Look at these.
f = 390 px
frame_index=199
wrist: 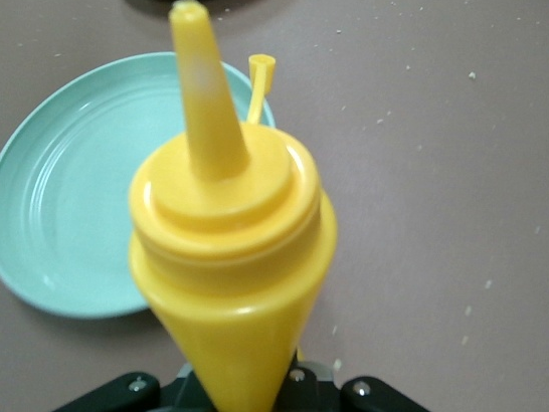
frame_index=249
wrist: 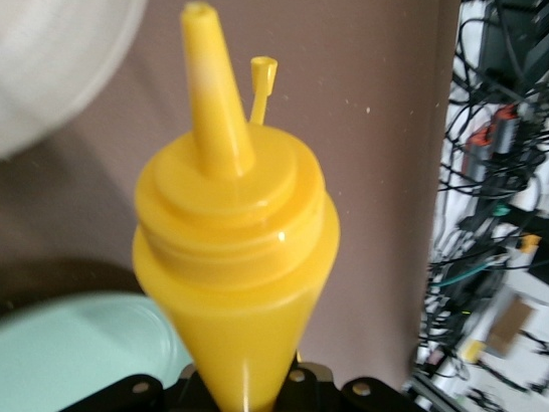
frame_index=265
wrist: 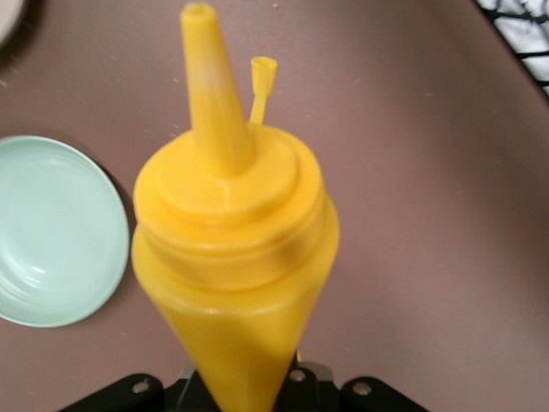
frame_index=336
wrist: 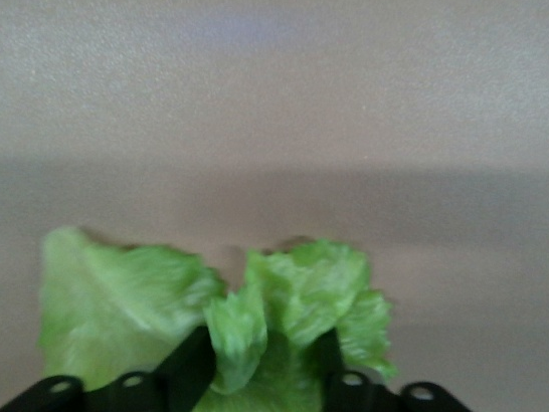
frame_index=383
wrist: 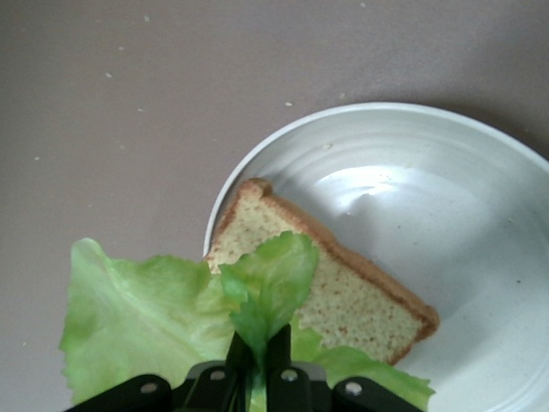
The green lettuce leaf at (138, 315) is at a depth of 16.0 cm.
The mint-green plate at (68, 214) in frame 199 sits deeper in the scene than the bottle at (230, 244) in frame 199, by 20.1 cm.
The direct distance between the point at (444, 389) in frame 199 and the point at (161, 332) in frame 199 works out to 15.9 cm.
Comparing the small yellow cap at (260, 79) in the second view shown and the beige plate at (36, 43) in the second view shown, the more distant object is the small yellow cap.
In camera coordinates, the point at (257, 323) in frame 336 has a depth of 13.7 cm.
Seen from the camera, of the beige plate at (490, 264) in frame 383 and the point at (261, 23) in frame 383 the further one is the point at (261, 23) in frame 383.
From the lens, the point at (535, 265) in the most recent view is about 16.3 cm away.
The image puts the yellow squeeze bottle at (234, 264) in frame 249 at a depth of 7.7 cm.
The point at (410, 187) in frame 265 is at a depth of 39.0 cm.
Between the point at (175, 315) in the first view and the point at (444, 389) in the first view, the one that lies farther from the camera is the point at (444, 389) in the first view.
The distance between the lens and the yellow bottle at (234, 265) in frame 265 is 8.2 cm.
